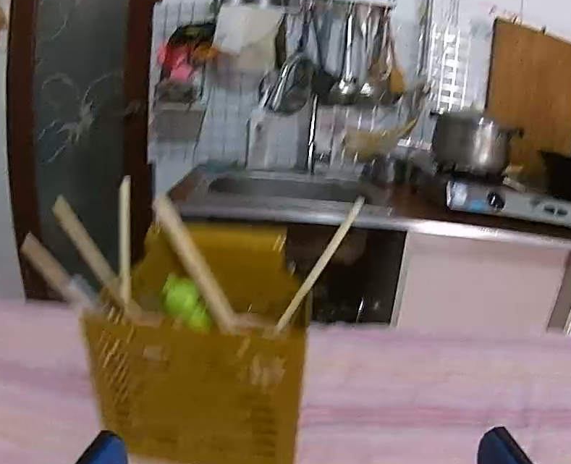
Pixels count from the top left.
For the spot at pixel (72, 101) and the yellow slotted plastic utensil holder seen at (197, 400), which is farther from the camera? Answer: the spot at pixel (72, 101)
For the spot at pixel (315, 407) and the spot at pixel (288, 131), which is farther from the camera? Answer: the spot at pixel (288, 131)
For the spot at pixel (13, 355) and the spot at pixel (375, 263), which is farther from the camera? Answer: the spot at pixel (375, 263)
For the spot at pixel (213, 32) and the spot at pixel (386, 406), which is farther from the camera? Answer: the spot at pixel (213, 32)
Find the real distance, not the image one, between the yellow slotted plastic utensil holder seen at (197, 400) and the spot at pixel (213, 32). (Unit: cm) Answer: 131.3 cm
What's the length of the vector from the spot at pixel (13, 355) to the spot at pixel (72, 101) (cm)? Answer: 140.8 cm
